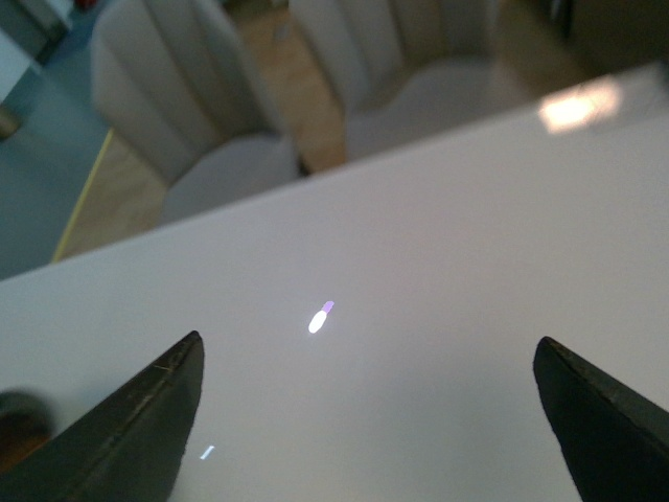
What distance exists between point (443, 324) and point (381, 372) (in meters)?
0.08

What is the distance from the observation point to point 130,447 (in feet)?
0.23

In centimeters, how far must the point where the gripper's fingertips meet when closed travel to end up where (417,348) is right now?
34.9

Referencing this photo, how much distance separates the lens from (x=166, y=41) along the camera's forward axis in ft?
3.47

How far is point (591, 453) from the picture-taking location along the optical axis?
3.19 inches

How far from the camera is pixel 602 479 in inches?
3.08

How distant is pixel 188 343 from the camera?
0.09m

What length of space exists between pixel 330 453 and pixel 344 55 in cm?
94.8

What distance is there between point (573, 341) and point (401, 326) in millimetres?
164

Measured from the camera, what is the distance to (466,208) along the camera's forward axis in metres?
0.51

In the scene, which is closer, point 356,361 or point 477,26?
point 356,361

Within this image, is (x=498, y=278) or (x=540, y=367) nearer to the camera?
(x=540, y=367)

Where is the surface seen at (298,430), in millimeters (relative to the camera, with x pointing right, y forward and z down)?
(-38, 427, 180)

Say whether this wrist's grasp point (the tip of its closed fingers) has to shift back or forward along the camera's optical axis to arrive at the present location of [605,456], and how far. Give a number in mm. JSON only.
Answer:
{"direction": "back", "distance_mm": 23}

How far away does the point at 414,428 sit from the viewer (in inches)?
15.08

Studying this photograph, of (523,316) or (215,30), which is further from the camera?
(215,30)

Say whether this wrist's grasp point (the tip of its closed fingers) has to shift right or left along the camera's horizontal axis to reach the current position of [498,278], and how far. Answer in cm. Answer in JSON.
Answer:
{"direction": "right", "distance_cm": 16.7}

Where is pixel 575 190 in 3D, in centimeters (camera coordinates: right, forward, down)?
(27.5, 47.2, -7.4)

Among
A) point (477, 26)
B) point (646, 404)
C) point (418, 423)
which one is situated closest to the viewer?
point (646, 404)

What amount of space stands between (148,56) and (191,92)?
135mm

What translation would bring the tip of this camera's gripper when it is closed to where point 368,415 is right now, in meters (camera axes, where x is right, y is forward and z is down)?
(0.025, 0.307, 0.134)

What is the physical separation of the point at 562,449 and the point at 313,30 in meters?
1.05

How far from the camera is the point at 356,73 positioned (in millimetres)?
1091

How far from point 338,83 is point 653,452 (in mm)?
1117

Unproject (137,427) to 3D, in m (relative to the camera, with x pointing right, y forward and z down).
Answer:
(-0.034, 0.071, 0.029)

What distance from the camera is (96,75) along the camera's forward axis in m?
1.03

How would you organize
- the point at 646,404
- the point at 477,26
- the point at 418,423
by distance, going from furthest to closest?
the point at 477,26
the point at 418,423
the point at 646,404
